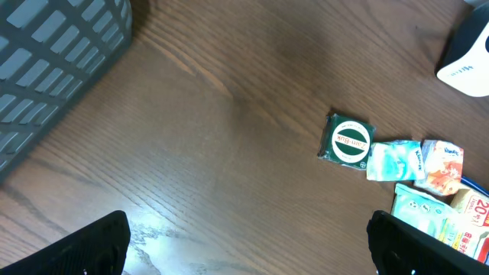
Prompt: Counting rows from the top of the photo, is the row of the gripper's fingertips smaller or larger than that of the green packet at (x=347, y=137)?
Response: The row number is larger for the gripper's fingertips.

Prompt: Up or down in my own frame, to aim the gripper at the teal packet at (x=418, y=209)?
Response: In the gripper's frame, the vertical direction toward the teal packet at (x=418, y=209) is down.

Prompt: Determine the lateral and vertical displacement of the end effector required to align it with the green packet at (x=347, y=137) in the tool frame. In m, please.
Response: Move the gripper 0.135 m to the right and 0.073 m down.

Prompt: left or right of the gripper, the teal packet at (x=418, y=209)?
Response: Confirmed: right.

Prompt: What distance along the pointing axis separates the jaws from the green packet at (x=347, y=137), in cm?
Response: 22.7 cm more.

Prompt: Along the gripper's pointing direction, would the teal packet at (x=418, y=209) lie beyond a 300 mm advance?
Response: nope

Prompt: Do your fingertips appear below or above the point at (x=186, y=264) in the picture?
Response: The fingertips appear above the point at (x=186, y=264) in the picture.

